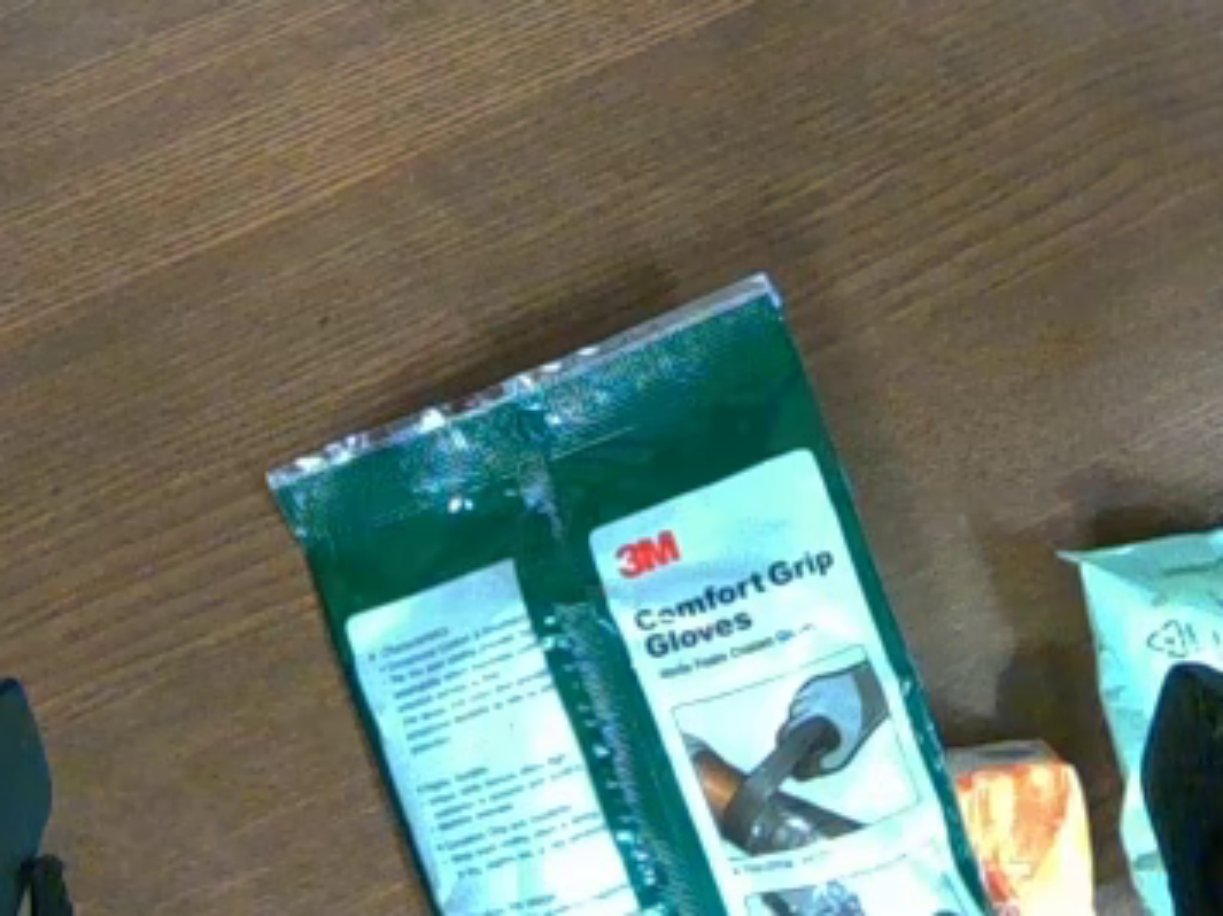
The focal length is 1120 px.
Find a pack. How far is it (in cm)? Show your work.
Pixel: (649, 728)
Opposite edges: (395, 794), (889, 610)
Size in pixels = √((889 - 395)² + (794 - 610)²) = 527 px
Real size ≈ 13.2 cm
Distance from the camera = focal length · real size / size in pixels = 1120 · 13.2 / 527 = 28.1 cm
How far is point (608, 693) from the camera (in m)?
0.27
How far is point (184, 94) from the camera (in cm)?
32.2
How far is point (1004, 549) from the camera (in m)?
0.30
